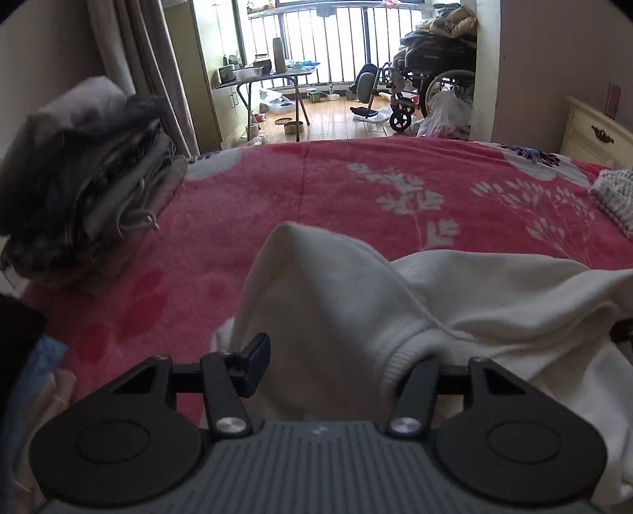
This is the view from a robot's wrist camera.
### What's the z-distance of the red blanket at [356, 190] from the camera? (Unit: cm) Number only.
28.6

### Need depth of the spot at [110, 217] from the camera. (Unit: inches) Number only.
9.9

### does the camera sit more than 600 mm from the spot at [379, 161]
nope

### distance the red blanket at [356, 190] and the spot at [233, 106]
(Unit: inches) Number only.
80.3

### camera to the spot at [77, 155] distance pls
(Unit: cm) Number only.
20.4

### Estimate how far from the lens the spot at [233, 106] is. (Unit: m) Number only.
1.858

